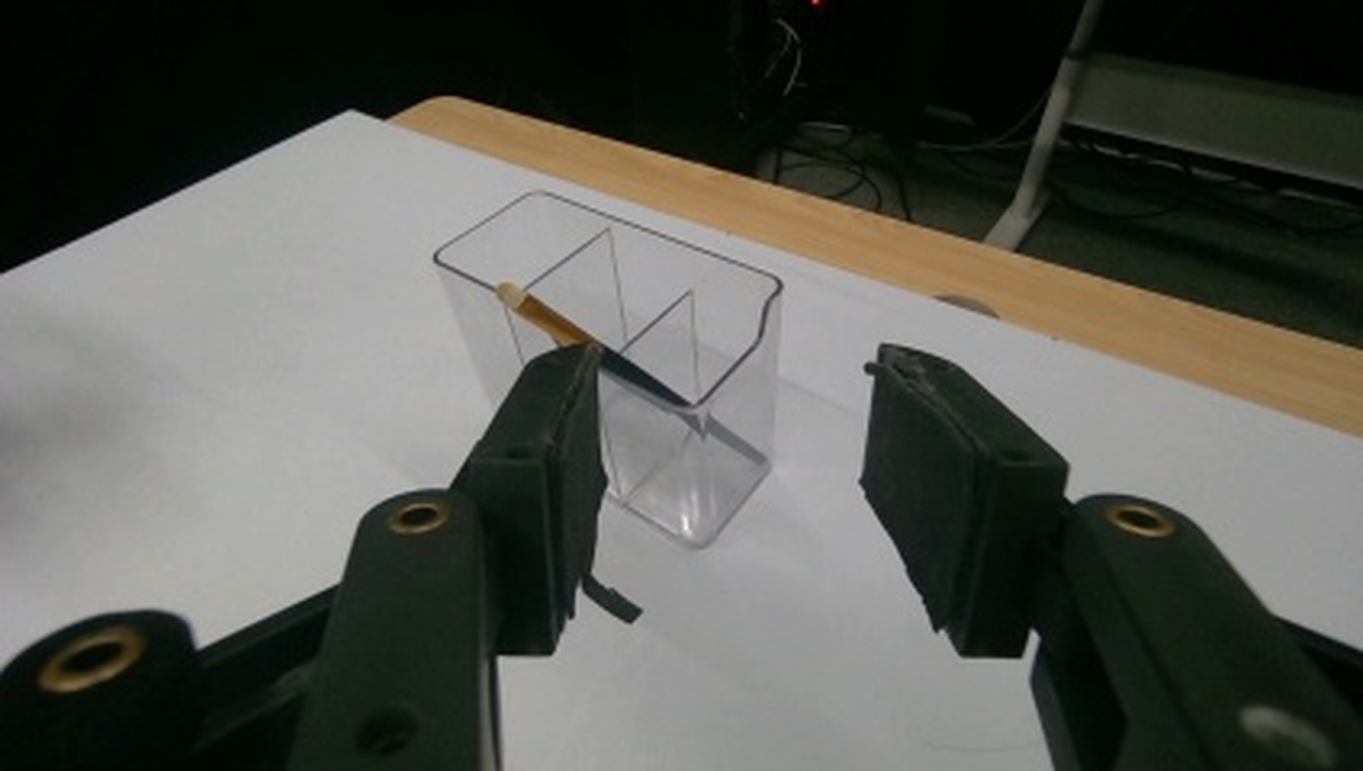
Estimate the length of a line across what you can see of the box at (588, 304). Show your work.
Real size ~ 15.1 cm
Edges: (486, 223), (770, 448)
Size in pixels = sqrt((770 - 486)**2 + (448 - 223)**2) = 362 px
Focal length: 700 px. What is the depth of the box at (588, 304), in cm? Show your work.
Distance = focal length * real size / size in pixels = 700 * 15.1 / 362 = 29.2 cm
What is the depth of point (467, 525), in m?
0.071
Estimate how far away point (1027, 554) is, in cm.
7.6
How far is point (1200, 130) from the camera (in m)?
1.302
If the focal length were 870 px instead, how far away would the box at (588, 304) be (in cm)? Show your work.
Distance = focal length * real size / size in pixels = 870 * 15.1 / 362 = 36.3 cm
